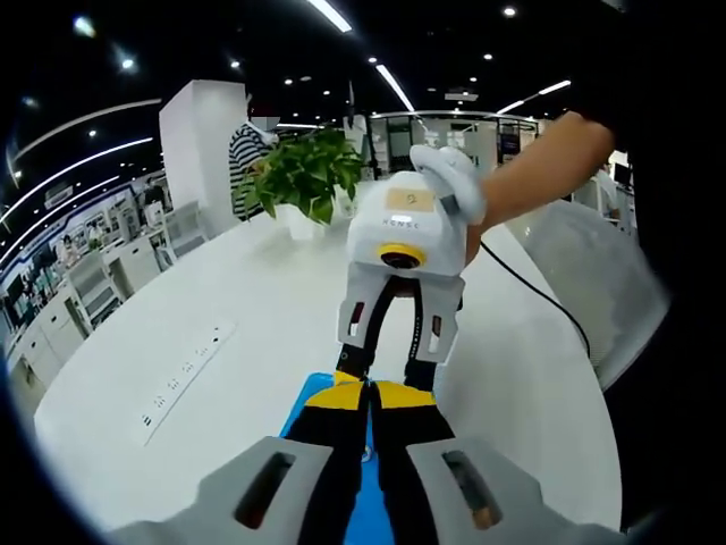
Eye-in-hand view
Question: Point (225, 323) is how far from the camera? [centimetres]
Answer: 39 centimetres

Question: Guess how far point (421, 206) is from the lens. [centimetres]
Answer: 12 centimetres

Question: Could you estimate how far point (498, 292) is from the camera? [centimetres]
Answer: 39 centimetres

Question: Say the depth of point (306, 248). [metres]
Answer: 0.66 metres

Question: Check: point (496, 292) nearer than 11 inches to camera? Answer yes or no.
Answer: no

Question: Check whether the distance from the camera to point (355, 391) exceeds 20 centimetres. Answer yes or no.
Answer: no

